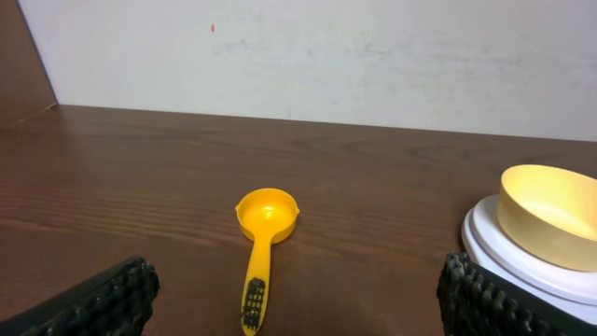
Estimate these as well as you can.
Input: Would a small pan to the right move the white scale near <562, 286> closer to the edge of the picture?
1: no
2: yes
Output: 1
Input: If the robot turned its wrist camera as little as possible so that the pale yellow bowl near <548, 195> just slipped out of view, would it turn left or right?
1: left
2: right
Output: 1
